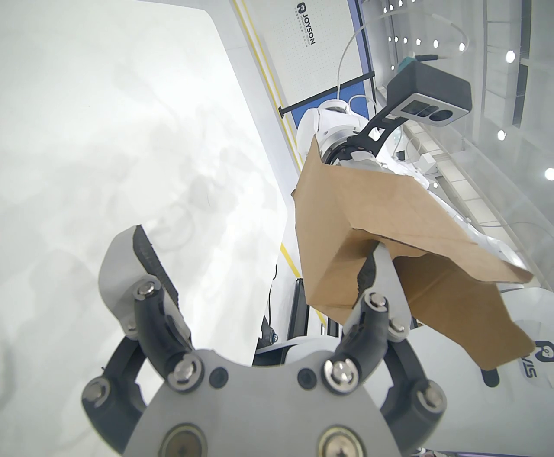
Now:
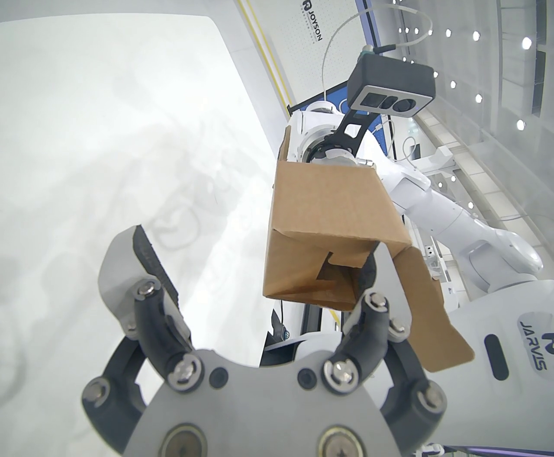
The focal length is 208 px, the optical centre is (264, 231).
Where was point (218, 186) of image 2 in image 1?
[212, 186]
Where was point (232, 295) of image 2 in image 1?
[225, 298]
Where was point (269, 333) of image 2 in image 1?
[259, 336]
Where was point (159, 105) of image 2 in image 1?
[154, 98]
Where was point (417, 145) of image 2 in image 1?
[402, 152]
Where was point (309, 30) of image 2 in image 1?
[302, 33]
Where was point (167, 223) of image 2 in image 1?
[161, 223]
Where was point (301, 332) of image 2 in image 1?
[288, 336]
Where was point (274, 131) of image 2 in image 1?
[266, 132]
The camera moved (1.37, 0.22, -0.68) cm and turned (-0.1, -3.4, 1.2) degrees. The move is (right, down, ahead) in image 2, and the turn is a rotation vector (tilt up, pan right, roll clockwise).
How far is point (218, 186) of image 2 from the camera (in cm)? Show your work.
Match in image 1: (212, 186)
Lens distortion: small
Corrected for the turn = (212, 186) rotated by (0.1, 3.4, -1.2) degrees = (224, 187)
Shift in x = 224 − 218 = 6 px, too small to triangulate
Estimated depth ≈ 39.6 cm
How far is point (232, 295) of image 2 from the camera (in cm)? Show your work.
Match in image 1: (225, 298)
Lens distortion: small
Corrected for the turn = (225, 298) rotated by (0.1, 3.4, -1.2) degrees = (239, 298)
Shift in x = 239 − 232 = 7 px, too small to triangulate
Estimated depth ≈ 38.3 cm
